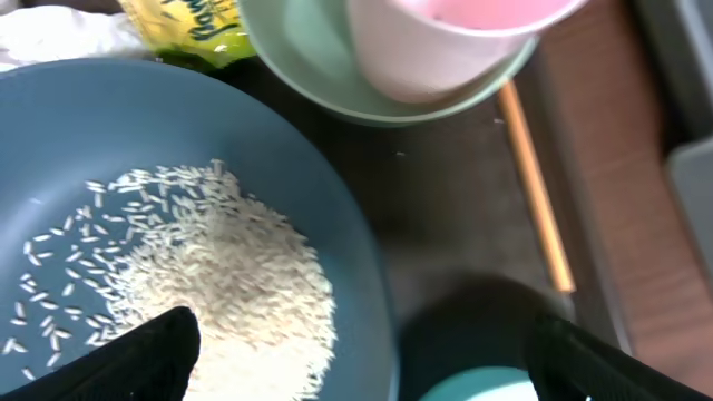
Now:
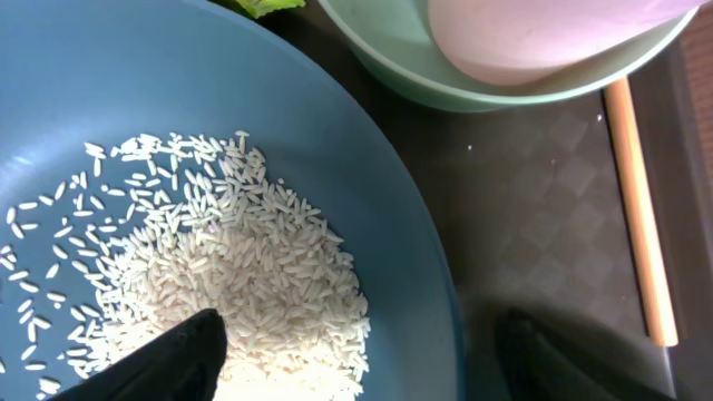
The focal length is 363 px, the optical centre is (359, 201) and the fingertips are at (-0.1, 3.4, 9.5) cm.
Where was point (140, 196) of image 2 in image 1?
[137, 220]
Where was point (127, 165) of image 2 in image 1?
[123, 196]
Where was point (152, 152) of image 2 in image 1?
[142, 183]
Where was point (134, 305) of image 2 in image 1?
[140, 309]
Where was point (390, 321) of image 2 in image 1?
[348, 295]
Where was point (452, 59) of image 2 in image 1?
[379, 89]
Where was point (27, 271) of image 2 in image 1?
[45, 292]
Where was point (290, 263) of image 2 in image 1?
[265, 260]
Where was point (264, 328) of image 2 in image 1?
[249, 312]
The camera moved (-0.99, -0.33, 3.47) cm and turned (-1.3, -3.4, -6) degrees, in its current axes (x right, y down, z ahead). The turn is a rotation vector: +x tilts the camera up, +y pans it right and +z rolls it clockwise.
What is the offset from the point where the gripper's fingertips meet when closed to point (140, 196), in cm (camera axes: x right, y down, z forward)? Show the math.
Same point in image 1: (137, 220)
Lens distortion: small
Corrected for the turn = (137, 220) rotated by (1.3, 3.4, 6) degrees = (165, 190)
Disparity in x = 165 - 140 = 25 px
Pixels from centre = 165 - 359 = -194 px
Depth = (focal length * move right - pixels from centre * move ahead) / disparity = (363 * (-0.99) - (-194) * 3.47) / 25 = (-359.37 - (-673.18)) / 25 = 313.81 / 25 = 12.6 cm
Right of the camera = (x - centre x) * depth / focal length = (140 - 359) * 12.6 / 363 = -7.6 cm
Down from the camera = (y - centre y) * depth / focal length = (196 - 201) * 12.6 / 363 = -0.2 cm
From the fingertips = (right, down, depth) - fingertips = (-7.6, -0.2, 12.6) - (-0.1, 3.4, 9.5) = (-7.5, -3.6, 3.1) cm
Would the fingertips close on that exact spot? no
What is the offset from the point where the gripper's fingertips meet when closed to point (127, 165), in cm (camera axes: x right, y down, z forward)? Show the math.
Same point in image 1: (123, 196)
Lens distortion: small
Corrected for the turn = (123, 196) rotated by (1.3, 3.4, 6) degrees = (154, 165)
Disparity in x = 154 - 127 = 27 px
Pixels from centre = 154 - 359 = -205 px
Depth = (focal length * move right - pixels from centre * move ahead) / disparity = (363 * (-0.99) - (-205) * 3.47) / 27 = (-359.37 - (-711.35)) / 27 = 351.98 / 27 = 13.0 cm
Right of the camera = (x - centre x) * depth / focal length = (127 - 359) * 13.0 / 363 = -8.3 cm
Down from the camera = (y - centre y) * depth / focal length = (165 - 201) * 13.0 / 363 = -1.3 cm
From the fingertips = (right, down, depth) - fingertips = (-8.3, -1.3, 13.0) - (-0.1, 3.4, 9.5) = (-8.2, -4.7, 3.5) cm
Would the fingertips close on that exact spot? no
